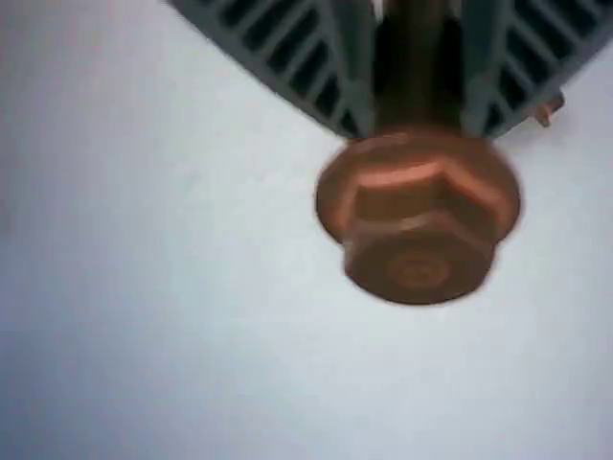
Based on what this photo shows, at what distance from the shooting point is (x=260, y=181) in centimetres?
27.6

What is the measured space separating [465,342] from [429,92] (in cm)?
25.5

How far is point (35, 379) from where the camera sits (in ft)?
0.908

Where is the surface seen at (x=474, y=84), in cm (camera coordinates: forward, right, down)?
(6.8, 2.8, -2.2)

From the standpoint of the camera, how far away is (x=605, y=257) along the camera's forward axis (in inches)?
11.53

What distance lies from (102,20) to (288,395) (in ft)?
0.856

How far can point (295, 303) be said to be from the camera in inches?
11.17

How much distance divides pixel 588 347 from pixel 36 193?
37.4 cm

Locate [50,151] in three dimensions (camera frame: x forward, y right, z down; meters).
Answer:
(0.266, -0.150, -0.044)

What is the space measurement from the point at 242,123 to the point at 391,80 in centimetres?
20.3

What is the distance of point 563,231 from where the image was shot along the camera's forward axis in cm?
28.9

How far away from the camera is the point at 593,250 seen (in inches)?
11.49

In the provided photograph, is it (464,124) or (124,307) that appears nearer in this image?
(464,124)

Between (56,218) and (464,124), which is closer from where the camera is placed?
(464,124)

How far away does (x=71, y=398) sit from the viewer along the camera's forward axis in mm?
279

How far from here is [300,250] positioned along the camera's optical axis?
0.922 feet
